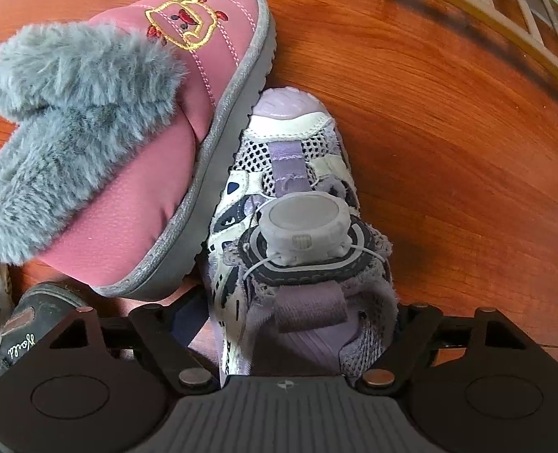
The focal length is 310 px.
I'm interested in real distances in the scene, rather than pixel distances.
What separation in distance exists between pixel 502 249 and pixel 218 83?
218mm

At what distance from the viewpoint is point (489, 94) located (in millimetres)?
215

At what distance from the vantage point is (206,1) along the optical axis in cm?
11.4

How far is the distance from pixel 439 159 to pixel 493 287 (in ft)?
0.331

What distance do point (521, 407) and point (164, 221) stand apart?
0.402ft

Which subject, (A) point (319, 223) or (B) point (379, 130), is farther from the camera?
(B) point (379, 130)

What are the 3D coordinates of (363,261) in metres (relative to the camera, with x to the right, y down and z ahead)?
(0.027, 0.012, 0.099)

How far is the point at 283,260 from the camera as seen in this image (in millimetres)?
98

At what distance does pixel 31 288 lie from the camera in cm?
13.3

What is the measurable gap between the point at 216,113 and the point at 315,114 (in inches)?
1.97

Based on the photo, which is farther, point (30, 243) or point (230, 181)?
point (230, 181)

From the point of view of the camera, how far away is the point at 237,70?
12.4 cm

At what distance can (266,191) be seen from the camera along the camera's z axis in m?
0.130

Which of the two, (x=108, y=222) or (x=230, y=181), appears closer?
(x=108, y=222)

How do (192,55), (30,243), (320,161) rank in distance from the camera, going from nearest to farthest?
(30,243)
(192,55)
(320,161)

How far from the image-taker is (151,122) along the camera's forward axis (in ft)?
0.314

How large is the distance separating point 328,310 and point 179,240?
6.6cm

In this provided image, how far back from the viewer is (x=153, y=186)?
105 mm

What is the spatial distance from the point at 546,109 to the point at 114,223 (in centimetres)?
39.2

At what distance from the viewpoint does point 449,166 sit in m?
0.194

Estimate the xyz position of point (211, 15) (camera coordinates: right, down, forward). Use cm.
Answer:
(-3.1, -9.4, 11.3)

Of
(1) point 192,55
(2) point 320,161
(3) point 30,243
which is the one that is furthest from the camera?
(2) point 320,161

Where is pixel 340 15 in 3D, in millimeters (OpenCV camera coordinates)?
(49, -172, 209)
